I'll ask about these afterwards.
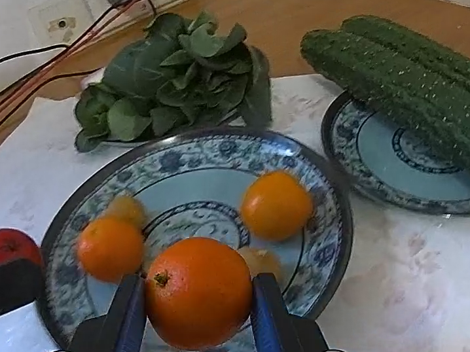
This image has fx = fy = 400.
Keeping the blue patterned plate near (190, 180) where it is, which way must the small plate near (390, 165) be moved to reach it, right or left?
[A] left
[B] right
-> A
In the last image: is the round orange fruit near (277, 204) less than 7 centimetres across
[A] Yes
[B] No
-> A
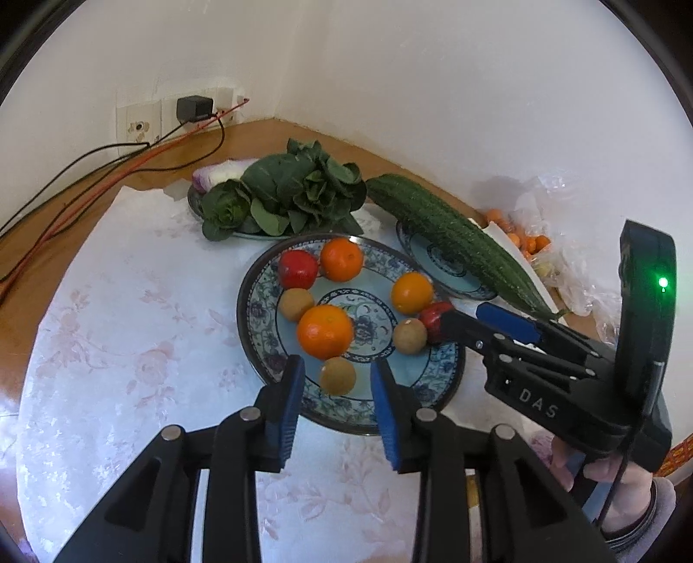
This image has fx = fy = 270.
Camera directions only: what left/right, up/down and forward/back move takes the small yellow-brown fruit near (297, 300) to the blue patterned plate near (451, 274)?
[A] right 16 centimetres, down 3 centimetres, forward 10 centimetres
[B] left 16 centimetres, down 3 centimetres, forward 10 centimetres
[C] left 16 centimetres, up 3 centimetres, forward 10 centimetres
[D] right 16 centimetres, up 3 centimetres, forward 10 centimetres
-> D
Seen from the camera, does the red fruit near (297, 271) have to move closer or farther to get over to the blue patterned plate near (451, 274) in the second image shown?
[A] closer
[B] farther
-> B
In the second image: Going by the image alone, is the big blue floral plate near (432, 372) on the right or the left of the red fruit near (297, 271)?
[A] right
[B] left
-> A
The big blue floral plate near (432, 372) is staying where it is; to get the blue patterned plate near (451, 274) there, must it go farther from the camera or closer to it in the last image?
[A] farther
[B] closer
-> B
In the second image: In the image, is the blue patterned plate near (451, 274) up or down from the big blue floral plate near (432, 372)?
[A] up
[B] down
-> A
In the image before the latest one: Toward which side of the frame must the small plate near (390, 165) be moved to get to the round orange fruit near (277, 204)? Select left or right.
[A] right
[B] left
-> B
